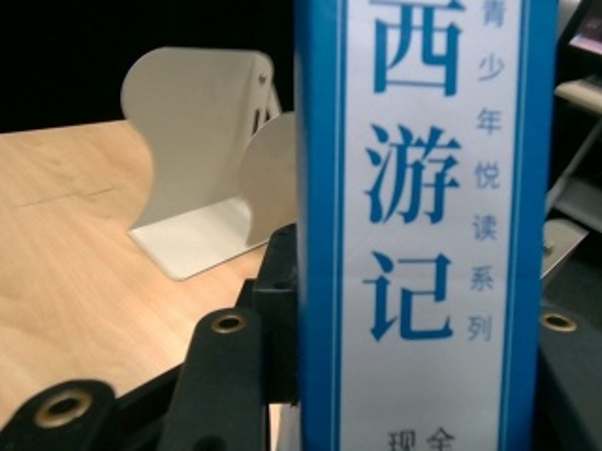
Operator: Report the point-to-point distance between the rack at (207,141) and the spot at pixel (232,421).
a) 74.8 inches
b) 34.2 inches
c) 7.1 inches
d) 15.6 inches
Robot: d) 15.6 inches
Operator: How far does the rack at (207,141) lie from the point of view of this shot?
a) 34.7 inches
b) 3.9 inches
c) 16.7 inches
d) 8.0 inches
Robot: c) 16.7 inches
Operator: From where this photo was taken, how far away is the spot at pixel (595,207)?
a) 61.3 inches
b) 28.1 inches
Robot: a) 61.3 inches
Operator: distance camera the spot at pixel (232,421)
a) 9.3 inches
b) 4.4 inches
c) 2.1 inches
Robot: c) 2.1 inches
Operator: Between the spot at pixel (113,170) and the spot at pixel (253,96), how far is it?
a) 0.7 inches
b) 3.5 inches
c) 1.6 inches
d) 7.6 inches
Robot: d) 7.6 inches
